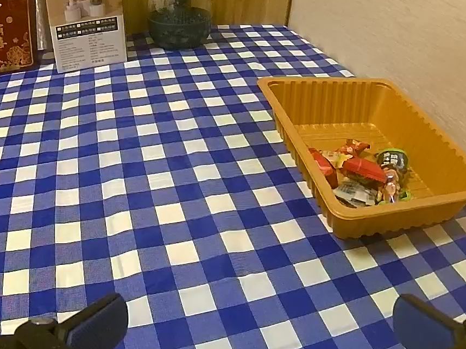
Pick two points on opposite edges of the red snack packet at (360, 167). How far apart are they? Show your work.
Physical span ~ 4.9 cm
Edges: (343, 163), (386, 174)
Apparent span = sqrt((386 - 343)**2 + (174 - 163)**2) = 44 px
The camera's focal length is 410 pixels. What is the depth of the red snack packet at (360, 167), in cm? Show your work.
Distance = focal length * physical span / apparent span = 410 * 4.9 / 44 = 45.7 cm
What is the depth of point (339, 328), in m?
0.332
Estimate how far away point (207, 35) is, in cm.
76.3
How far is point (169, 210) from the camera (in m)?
0.422
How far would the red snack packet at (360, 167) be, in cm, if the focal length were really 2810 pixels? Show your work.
Distance = focal length * physical span / apparent span = 2810 * 4.9 / 44 = 312.9 cm
